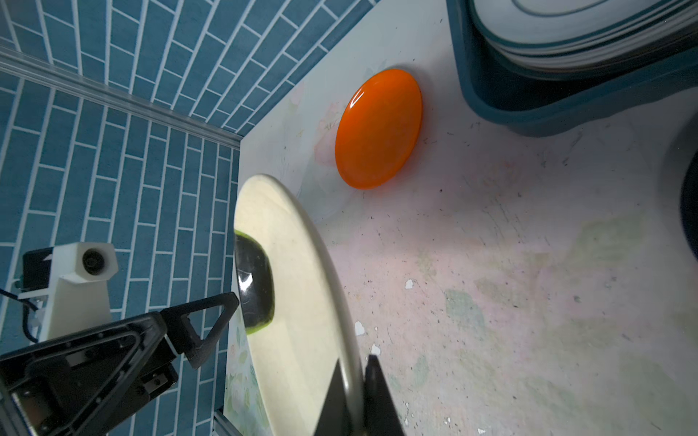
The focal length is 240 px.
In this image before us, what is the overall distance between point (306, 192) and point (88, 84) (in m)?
0.571

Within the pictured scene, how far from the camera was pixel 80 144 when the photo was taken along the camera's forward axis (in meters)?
0.547

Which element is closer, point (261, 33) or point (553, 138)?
point (553, 138)

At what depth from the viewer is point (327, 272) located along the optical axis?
0.235 ft

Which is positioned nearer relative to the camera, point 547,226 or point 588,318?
point 588,318

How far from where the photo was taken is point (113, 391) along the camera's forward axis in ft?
0.438

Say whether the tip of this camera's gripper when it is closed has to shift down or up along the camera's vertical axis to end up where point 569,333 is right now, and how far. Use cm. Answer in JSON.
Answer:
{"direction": "down", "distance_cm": 2.5}

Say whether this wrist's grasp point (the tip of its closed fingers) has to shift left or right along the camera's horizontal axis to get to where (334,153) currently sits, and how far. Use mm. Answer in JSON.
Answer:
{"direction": "left", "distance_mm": 30}

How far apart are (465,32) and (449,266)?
0.651 ft

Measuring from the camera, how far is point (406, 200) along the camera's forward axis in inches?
11.94

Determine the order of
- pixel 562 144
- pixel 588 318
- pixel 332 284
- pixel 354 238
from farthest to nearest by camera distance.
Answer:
pixel 354 238, pixel 562 144, pixel 588 318, pixel 332 284

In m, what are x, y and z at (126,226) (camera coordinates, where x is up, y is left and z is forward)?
(0.003, 0.543, 0.583)

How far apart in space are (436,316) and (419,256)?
0.062m

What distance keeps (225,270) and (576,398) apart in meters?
0.771

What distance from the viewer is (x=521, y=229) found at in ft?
0.711

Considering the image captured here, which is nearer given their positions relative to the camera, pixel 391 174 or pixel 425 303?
pixel 425 303

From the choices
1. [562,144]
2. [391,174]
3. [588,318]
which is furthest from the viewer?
[391,174]

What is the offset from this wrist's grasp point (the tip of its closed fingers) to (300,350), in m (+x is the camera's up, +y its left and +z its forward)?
(-0.018, 0.031, 0.052)

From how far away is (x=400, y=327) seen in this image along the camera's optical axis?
0.291 m

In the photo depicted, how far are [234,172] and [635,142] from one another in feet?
2.777

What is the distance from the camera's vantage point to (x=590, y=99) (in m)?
0.140

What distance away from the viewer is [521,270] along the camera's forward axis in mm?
213

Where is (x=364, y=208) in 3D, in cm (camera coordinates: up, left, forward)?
(2.5, -1.4, 35.3)

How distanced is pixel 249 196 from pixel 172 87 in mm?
648

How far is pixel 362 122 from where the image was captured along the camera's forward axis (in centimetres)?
36.3

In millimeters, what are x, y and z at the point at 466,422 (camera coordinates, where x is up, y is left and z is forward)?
(-171, -105, 230)

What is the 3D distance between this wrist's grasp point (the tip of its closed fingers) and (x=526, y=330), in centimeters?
18.6
